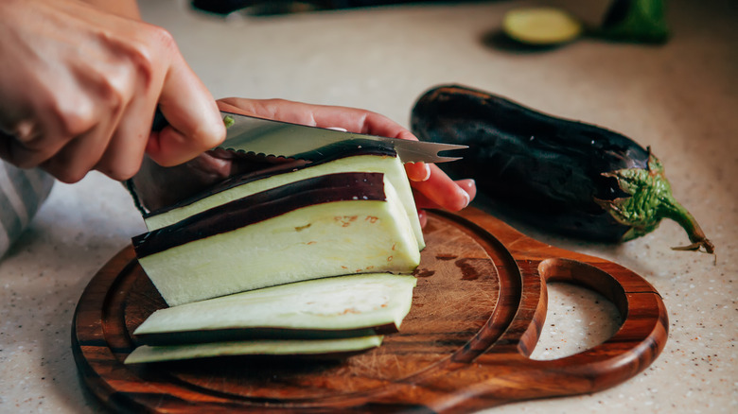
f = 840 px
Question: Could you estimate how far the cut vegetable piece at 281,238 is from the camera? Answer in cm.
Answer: ~38.6 cm.

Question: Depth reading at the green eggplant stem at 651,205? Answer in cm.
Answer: ~42.8 cm.

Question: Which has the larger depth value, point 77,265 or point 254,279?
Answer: Point 77,265.

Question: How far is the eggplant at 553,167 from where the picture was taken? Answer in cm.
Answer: ~44.6 cm.

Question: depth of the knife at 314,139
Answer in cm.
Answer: ~40.3 cm.

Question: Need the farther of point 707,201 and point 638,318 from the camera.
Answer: Point 707,201.

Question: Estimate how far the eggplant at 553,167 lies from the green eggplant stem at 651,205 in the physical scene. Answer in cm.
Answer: ~5.4 cm.

